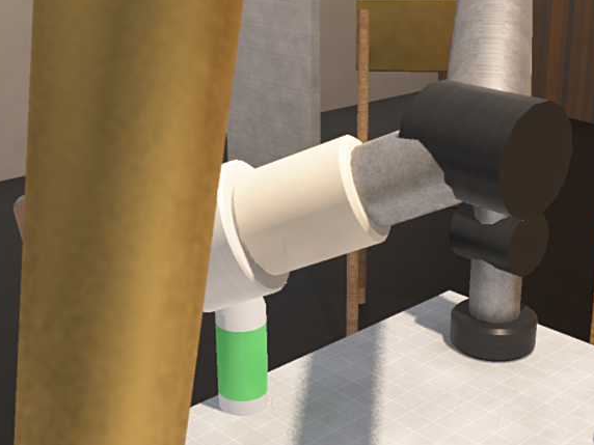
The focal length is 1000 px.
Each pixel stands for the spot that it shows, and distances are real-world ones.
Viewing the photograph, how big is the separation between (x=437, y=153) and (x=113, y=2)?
0.299 meters

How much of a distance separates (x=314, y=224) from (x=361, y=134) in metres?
2.112

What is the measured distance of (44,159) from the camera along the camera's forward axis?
29.8 centimetres

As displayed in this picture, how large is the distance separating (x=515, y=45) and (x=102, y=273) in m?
0.372

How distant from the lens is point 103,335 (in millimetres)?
314

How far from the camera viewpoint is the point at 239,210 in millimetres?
583

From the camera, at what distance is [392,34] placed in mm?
2570

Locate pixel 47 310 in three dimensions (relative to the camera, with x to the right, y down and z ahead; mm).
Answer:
(-79, 28, 317)

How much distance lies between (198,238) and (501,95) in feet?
0.884

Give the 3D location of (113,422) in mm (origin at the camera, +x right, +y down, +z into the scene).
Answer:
(-60, 66, 330)

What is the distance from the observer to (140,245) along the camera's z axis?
0.303m

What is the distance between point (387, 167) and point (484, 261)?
446 millimetres

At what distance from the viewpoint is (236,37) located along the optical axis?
29.8cm

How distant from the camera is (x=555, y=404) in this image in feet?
3.005

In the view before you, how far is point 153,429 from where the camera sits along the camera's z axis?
33.9 centimetres

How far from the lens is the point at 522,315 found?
100.6cm

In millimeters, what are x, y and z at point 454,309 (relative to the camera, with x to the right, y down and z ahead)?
(159, 88, 1022)

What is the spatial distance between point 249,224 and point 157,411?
0.251 m
